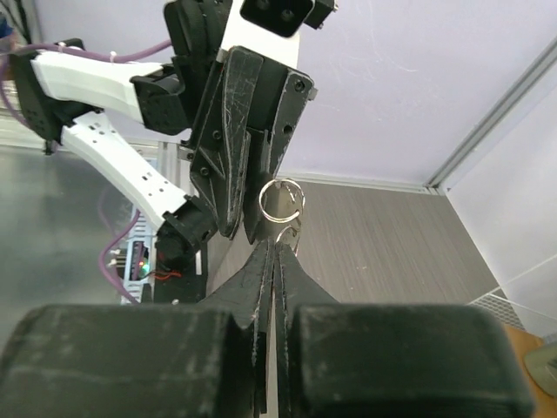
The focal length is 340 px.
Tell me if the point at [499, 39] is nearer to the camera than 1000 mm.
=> yes
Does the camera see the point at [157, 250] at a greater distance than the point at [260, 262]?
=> yes
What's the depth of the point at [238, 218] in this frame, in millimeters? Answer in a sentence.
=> The z-distance from the camera to the point at [238, 218] is 217 mm.
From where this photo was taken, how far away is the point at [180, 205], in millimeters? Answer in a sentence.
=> From the viewpoint of this photo, the point at [180, 205] is 517 mm away.
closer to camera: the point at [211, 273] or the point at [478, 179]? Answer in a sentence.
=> When the point at [211, 273] and the point at [478, 179] are compared by distance to the camera, the closer is the point at [211, 273].
